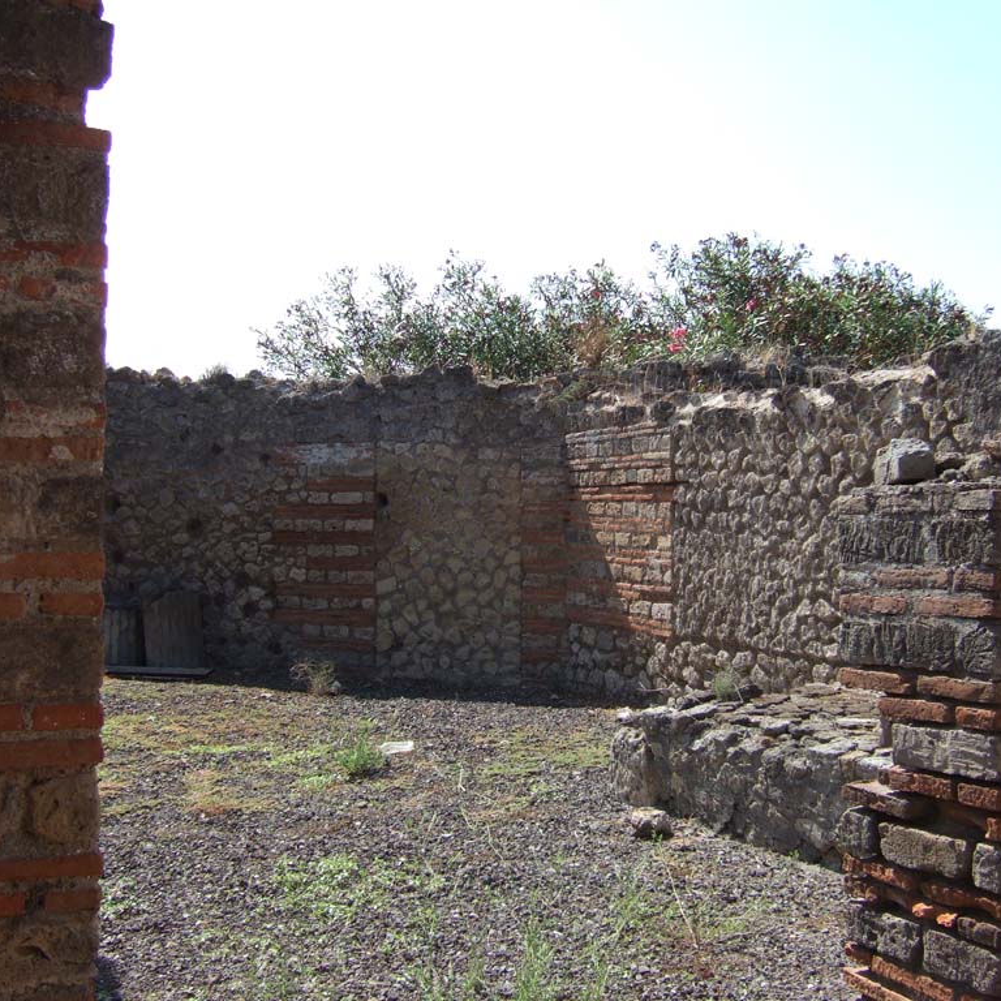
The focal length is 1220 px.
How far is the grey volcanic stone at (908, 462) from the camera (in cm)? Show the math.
Edges: (873, 464), (936, 464)
Real span ~ 18.8 cm
Apparent span = 936 - 873 = 63 px
Distance from the camera = focal length * real span / apparent span = 1220 * 18.8 / 63 = 364.1 cm
